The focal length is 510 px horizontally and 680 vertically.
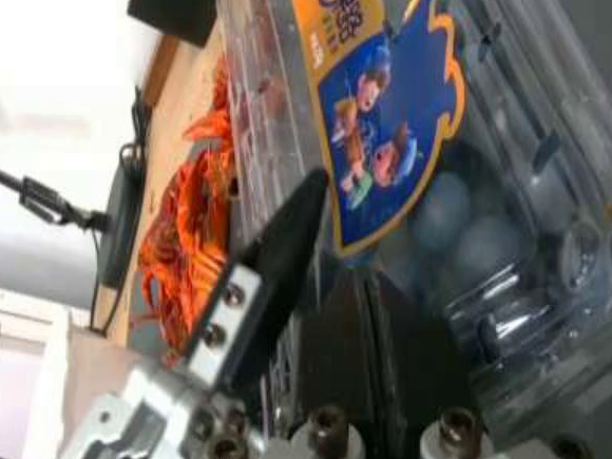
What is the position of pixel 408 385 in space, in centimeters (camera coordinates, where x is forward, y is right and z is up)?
(9.8, 2.1, -2.3)

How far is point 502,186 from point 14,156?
0.898 m

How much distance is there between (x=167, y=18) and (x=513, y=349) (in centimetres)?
47.0

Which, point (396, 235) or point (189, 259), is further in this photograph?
point (189, 259)

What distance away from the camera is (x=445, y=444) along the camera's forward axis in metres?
0.085

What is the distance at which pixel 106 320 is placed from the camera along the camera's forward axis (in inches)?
29.45

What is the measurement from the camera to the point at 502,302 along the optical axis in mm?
135

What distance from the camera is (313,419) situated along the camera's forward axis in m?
0.090

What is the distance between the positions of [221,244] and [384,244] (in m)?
0.176

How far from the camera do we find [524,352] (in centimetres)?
12.6

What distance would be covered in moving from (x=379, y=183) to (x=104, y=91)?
2.303 feet

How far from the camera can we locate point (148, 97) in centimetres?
73.9

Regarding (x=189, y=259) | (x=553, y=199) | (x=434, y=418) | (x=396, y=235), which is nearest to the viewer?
(x=434, y=418)

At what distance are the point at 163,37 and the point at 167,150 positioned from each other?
0.442 feet

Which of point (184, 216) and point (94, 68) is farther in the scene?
point (94, 68)

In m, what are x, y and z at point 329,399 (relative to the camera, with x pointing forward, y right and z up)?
(0.098, 0.005, -0.025)

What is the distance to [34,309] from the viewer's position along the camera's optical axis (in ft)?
3.045

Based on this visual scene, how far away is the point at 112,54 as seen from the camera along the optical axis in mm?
709

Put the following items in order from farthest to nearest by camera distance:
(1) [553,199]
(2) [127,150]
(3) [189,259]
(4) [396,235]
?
(2) [127,150], (3) [189,259], (4) [396,235], (1) [553,199]

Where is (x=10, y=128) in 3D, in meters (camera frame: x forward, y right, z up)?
(0.820, -0.461, 0.117)

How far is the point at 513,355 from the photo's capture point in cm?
12.8

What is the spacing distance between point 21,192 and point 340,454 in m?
0.752

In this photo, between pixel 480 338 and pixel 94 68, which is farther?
pixel 94 68
